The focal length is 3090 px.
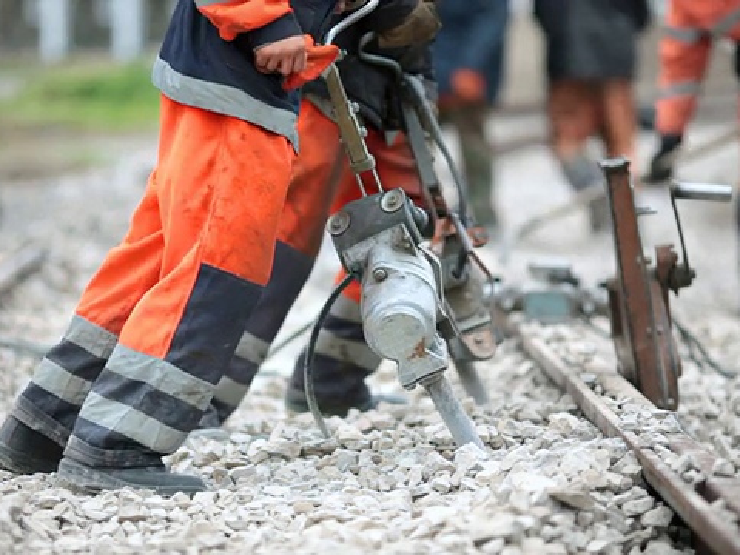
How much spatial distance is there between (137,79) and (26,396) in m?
32.2

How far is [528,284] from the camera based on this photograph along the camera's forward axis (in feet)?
39.7

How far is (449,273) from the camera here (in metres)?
9.14

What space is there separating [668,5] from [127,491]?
299 inches

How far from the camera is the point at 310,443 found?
329 inches

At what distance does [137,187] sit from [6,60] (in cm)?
2164

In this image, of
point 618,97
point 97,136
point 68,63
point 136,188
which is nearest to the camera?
point 618,97

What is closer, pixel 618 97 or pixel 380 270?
pixel 380 270

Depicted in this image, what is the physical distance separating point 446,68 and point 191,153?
11.7m

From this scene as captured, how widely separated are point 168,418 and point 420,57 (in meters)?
2.27

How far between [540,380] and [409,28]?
177cm

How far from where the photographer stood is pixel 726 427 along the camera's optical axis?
31.3 feet

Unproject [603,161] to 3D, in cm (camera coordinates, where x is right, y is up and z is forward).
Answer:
(67, 33, 887)

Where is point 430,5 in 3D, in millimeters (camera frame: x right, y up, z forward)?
(179, 799, 9071)

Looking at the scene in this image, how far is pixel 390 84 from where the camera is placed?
8946 mm

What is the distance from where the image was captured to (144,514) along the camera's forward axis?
694 cm

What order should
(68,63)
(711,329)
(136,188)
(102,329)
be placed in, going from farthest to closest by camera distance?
(68,63) > (136,188) > (711,329) > (102,329)

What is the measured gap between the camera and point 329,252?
56.2ft

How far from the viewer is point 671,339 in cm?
897

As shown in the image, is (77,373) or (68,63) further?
(68,63)

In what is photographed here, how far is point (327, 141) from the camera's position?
28.5ft

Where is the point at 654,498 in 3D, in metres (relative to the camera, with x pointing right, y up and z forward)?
(0.64, -0.50, 6.98)

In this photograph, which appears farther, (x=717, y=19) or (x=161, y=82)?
(x=717, y=19)
